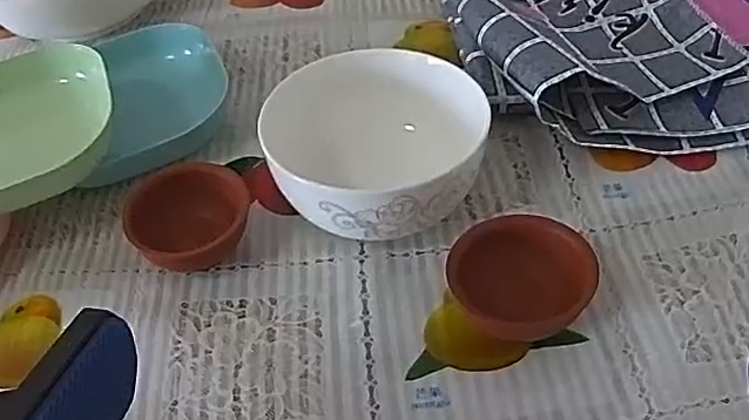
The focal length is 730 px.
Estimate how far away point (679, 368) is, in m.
0.315
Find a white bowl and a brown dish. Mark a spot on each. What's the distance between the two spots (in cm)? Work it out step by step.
White bowl: at (373, 140), depth ≈ 42.6 cm
Brown dish: at (184, 214), depth ≈ 38.7 cm
Difference across the image ≈ 11.2 cm
Depth difference = 42.6 - 38.7 = 3.9 cm
Straight-line distance = sqrt(difference across the image^2 + depth difference^2) = sqrt(11.2^2 + 3.9^2) = 11.9 cm
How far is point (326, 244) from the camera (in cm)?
38.9
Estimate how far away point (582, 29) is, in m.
0.499
